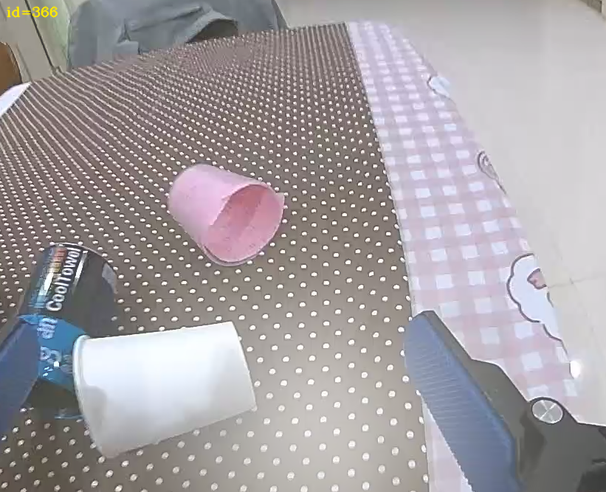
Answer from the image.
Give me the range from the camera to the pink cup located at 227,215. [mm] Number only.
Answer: 323
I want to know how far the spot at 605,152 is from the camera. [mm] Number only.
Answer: 1480
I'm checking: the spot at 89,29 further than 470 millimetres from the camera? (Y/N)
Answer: Y
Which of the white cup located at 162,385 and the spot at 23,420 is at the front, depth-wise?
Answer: white cup located at 162,385
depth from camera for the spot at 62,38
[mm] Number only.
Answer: 2001
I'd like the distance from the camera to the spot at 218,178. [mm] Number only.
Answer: 326
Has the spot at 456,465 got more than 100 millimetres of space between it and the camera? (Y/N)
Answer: Y
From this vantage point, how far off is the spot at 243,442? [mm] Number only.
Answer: 244
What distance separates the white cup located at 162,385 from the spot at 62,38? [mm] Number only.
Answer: 2445
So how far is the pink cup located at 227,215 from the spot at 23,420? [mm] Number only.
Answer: 210
